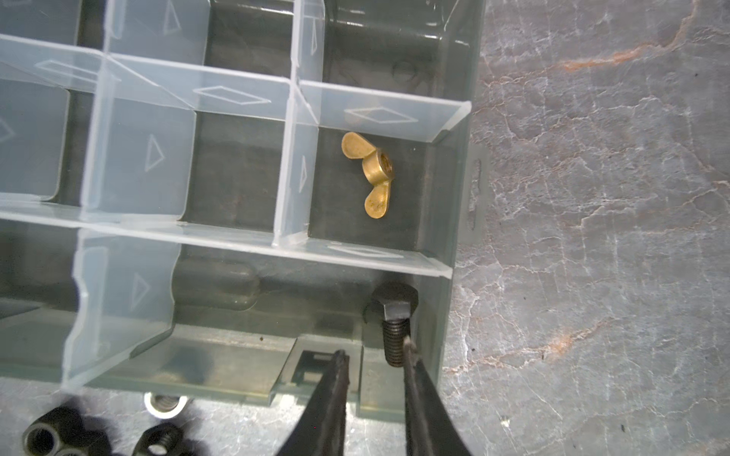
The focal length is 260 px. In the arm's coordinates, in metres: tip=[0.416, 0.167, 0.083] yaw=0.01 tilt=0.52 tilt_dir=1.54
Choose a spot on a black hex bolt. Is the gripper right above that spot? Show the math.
Black hex bolt: pixel (395, 315)
Spot straight below the gripper: (375, 316)
Error right in the picture ≈ 0.010 m
Error up in the picture ≈ 0.007 m
Picture right, in the arm's axes = (cos(yaw), sin(yaw)) = (cos(0.01), sin(0.01)) = (1.000, 0.010)
Picture up, in the arm's axes = (-sin(yaw), cos(yaw)) = (-0.010, 1.000)
Move = error right × picture right + error up × picture up = 0.010 × (1.000, 0.010) + 0.007 × (-0.010, 1.000) = (0.010, 0.007) m
New position = tip + move = (0.416, 0.167) + (0.010, 0.007) = (0.426, 0.174) m
Length of the move = √(0.010² + 0.007²) = 0.012 m
Lined up (within 0.02 m)? 0.012 < 0.02, so yes
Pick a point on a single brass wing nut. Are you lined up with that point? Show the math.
Single brass wing nut: pixel (371, 174)
Spot straight below the gripper: (375, 316)
Error right in the picture ≈ -0.003 m
Error up in the picture ≈ 0.078 m
Picture right, in the arm's axes = (cos(yaw), sin(yaw)) = (cos(0.01), sin(0.01)) = (1.000, 0.010)
Picture up, in the arm's axes = (-sin(yaw), cos(yaw)) = (-0.010, 1.000)
Move = error right × picture right + error up × picture up = -0.003 × (1.000, 0.010) + 0.078 × (-0.010, 1.000) = (-0.004, 0.078) m
New position = tip + move = (0.416, 0.167) + (-0.004, 0.078) = (0.412, 0.245) m
Length of the move = √((-0.004)² + 0.078²) = 0.078 m
Lined up (within 0.02 m)? 0.078 ≥ 0.02, so no
